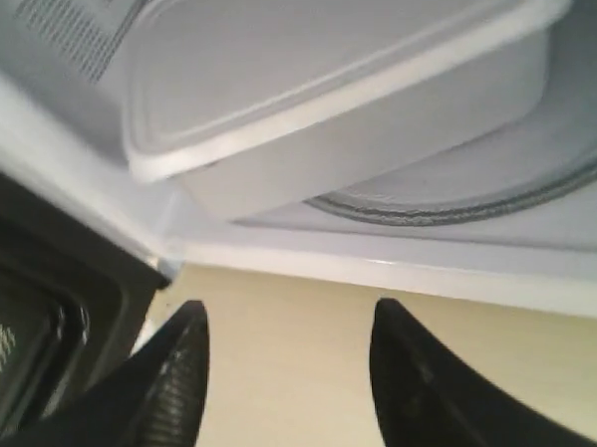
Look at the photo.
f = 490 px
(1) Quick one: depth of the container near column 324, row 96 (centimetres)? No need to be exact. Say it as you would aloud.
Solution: Nineteen centimetres.
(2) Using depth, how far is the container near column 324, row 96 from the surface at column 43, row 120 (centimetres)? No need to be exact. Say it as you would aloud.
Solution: Thirteen centimetres.
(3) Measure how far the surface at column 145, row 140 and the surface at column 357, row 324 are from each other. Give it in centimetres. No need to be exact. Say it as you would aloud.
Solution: Fourteen centimetres.
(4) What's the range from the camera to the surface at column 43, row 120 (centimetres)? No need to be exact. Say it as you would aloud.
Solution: Twenty-three centimetres.
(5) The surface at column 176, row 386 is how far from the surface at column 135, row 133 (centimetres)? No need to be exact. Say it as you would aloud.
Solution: Sixteen centimetres.
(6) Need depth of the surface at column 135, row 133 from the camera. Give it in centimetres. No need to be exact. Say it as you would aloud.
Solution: Twenty-two centimetres.
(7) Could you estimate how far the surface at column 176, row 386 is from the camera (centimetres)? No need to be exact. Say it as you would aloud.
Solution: Nine centimetres.
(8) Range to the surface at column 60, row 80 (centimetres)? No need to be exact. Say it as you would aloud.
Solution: Twenty-four centimetres.
